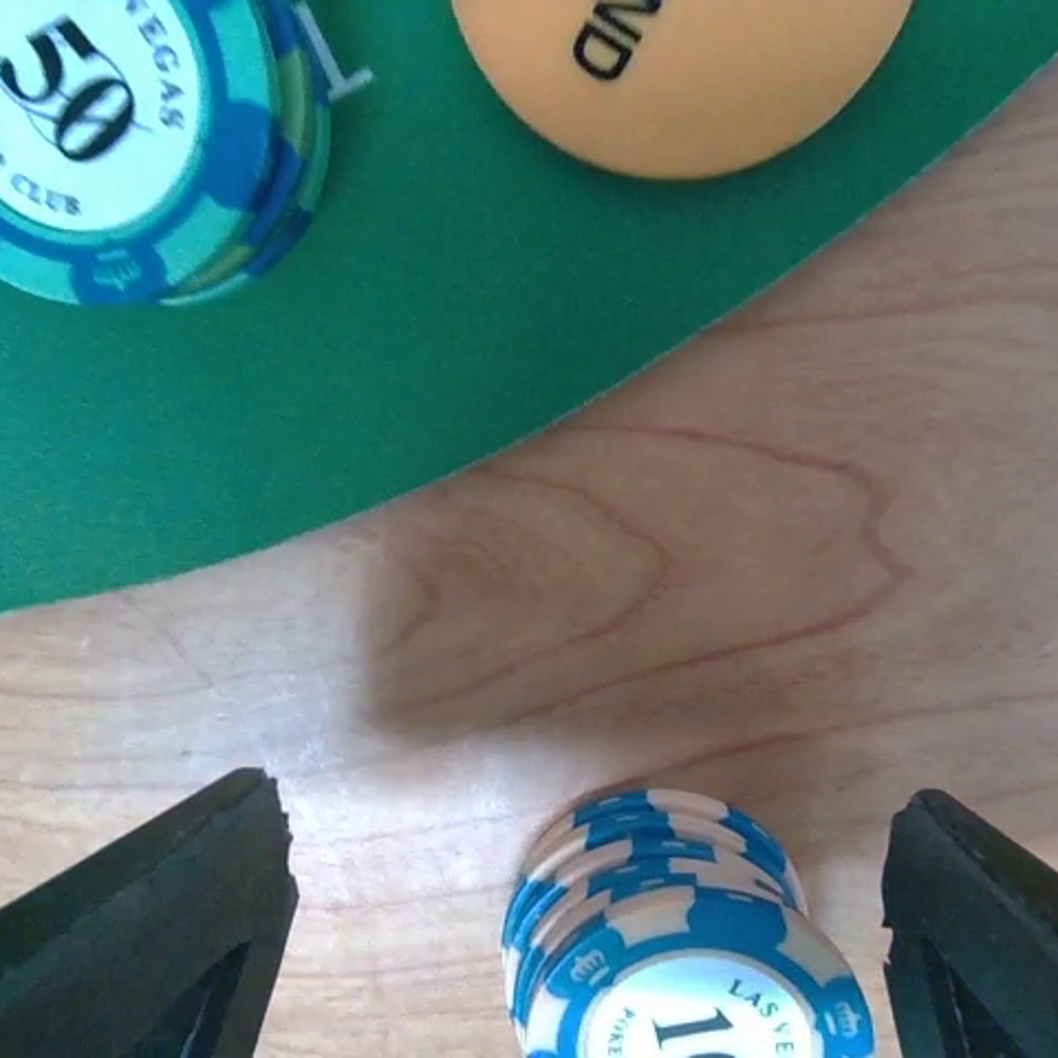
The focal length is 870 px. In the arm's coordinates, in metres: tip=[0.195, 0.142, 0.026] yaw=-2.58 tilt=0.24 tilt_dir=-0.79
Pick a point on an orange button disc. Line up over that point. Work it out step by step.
Orange button disc: at (668, 89)
Where the gripper would land: (603, 759)
Gap right in the picture ≈ 0.006 m
Gap up in the picture ≈ 0.079 m
Picture right, in the arm's axes = (cos(yaw), sin(yaw)) = (cos(-2.58), sin(-2.58)) = (-0.846, -0.533)
Picture up, in the arm's axes = (-sin(yaw), cos(yaw)) = (0.533, -0.846)
Move = gap right · picture right + gap up · picture up = 0.006 · (-0.846, -0.533) + 0.079 · (0.533, -0.846) = (0.037, -0.070) m
Target = tip + move = (0.195, 0.142) + (0.037, -0.070) = (0.232, 0.072) m
Distance to move = √(0.037² + (-0.070)²) = 0.079 m
Already lined up (within 0.02 m)? 0.079 ≥ 0.02, so no
